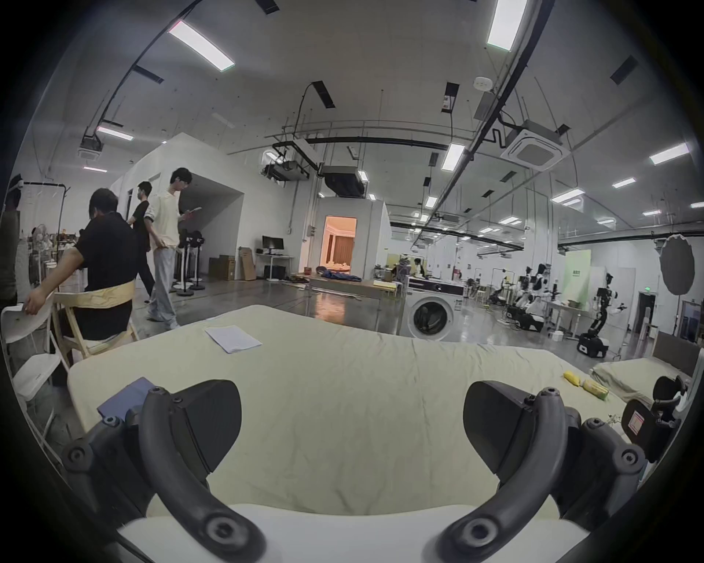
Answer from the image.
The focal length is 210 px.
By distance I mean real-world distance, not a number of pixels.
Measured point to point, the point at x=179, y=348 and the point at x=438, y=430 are 2.7 ft apart.
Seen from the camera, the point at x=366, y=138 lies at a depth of 13.0 ft.
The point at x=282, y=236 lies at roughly 21.9 ft from the camera.
